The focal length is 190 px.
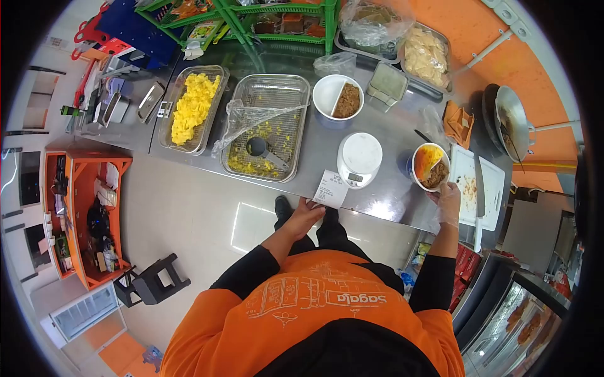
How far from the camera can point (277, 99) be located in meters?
0.51

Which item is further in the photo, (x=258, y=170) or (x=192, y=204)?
(x=192, y=204)

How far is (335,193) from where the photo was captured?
0.52 m

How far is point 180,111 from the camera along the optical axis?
514 mm

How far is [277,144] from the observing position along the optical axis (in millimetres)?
527

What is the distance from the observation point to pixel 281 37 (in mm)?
442

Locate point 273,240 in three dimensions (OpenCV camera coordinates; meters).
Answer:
(-0.057, 0.115, 0.500)

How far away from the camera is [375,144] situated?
18.19 inches

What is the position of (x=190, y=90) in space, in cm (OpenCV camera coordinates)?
(-34.8, -35.5, 50.3)

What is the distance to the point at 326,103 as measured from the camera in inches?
18.20

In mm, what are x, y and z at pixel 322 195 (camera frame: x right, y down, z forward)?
(75, -3, 523)

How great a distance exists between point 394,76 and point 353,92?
0.15 metres

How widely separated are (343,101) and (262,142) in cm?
23.5

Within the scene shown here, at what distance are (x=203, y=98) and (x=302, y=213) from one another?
47.8cm

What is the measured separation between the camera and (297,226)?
0.51m

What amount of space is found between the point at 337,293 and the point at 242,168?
0.41 metres

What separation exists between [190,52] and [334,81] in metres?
0.53

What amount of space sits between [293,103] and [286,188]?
0.813 feet

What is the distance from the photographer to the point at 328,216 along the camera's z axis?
1228mm
